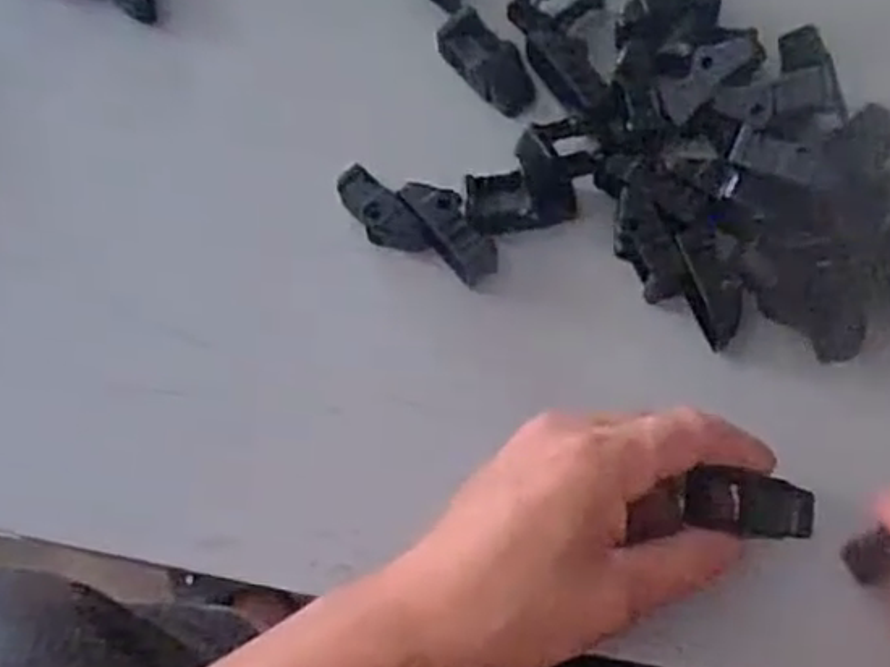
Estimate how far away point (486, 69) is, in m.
0.46
